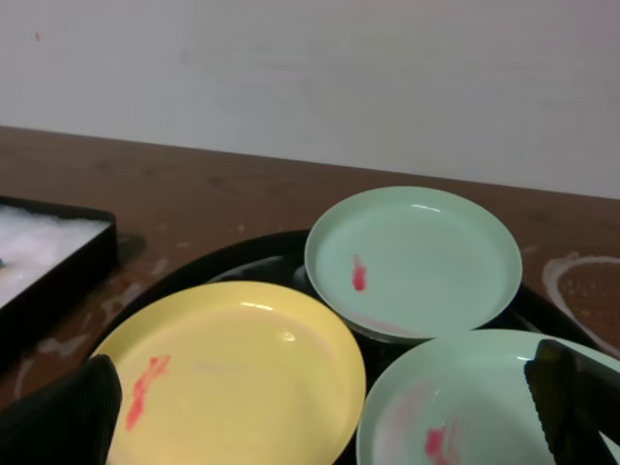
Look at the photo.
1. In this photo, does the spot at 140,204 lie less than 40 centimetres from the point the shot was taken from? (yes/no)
no
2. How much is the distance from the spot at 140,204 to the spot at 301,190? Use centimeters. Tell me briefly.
Looks like 20.3 centimetres.
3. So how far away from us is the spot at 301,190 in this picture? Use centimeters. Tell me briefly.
Looks like 55.3 centimetres.
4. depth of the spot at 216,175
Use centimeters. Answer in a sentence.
The depth is 59.7 centimetres.
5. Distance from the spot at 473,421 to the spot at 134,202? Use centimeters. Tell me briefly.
Just about 44.5 centimetres.
